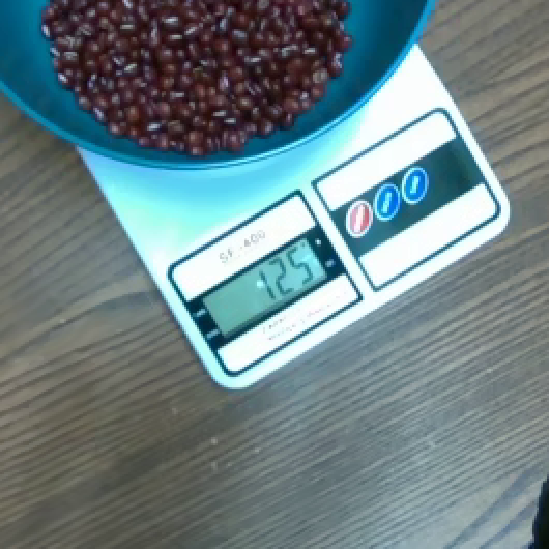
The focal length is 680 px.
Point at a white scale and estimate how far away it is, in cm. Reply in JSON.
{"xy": [291, 239], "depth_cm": 29.2}
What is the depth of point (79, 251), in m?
0.312
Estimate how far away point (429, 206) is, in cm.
29.5
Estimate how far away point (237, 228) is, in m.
0.291
